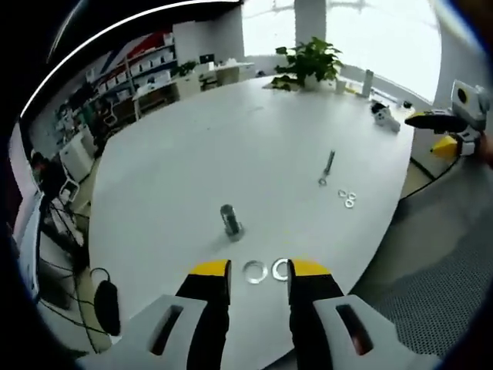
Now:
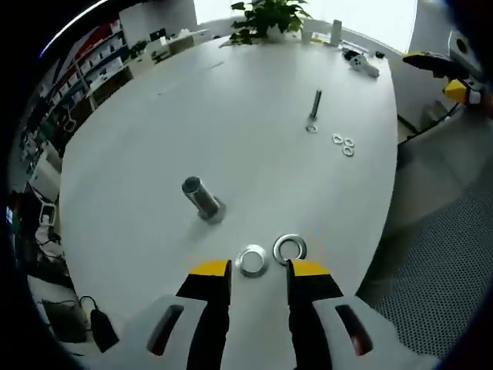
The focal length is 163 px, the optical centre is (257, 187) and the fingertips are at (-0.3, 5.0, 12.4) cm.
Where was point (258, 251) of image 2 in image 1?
[261, 266]
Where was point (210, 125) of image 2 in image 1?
[245, 165]
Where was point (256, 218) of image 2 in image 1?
[266, 243]
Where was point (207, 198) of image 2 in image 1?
[234, 221]
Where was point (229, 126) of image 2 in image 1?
[259, 170]
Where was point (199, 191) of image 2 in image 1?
[230, 215]
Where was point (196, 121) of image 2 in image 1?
[234, 159]
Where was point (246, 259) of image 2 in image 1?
[251, 270]
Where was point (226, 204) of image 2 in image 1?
[246, 228]
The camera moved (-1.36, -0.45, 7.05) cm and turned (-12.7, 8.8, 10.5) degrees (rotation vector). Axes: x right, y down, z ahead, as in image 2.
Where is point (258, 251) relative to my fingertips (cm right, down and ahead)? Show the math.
Same point in image 1: (261, 266)
Lens distortion: too large to triangulate
Estimated depth ≈ 16.6 cm
Right of the camera ≈ 0.1 cm
Down from the camera ≈ 6.8 cm
Offset = (right, down, depth) - fingertips = (0.1, 6.8, 16.6) - (-0.3, 5.0, 12.4) = (0.4, 1.8, 4.2) cm
Between the fingers? no
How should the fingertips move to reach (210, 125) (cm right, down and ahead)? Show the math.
Same point in image 1: (245, 165)
Lens distortion: small
Without the rotation = (245, 165) rotated by (12.7, -8.8, -10.5) degrees = (210, 131)
Shift in y = 131 - 125 = 6 px, too small to triangulate
Estimated depth ≈ 26.4 cm
Right of the camera ≈ -8.2 cm
Down from the camera ≈ -11.0 cm
Offset = (right, down, depth) - fingertips = (-8.2, -11.0, 26.4) - (-0.3, 5.0, 12.4) = (-7.9, -16.0, 14.0) cm
Between the fingers? no
